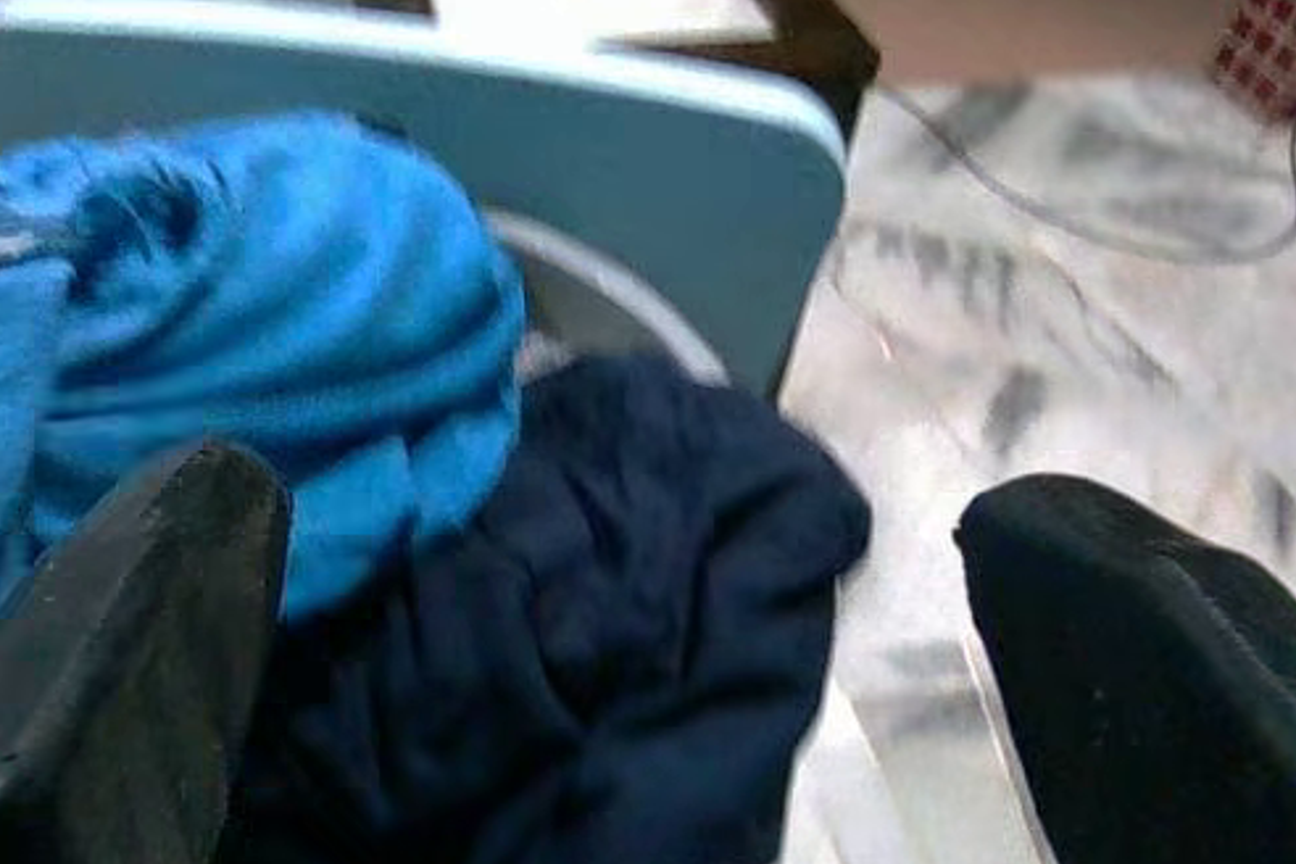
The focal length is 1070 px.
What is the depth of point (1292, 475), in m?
1.172
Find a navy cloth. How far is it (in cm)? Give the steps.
Location: (567, 704)
Edges: (289, 634), (787, 788)
Size in the image = sqrt((787 - 289)^2 + (788 - 634)^2) = 521 px
Actual size: about 14.2 cm
Distance from the camera = focal length * actual size / size in the image = 1070 * 14.2 / 521 = 29.2 cm
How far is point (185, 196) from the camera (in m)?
0.303
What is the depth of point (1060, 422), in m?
1.211
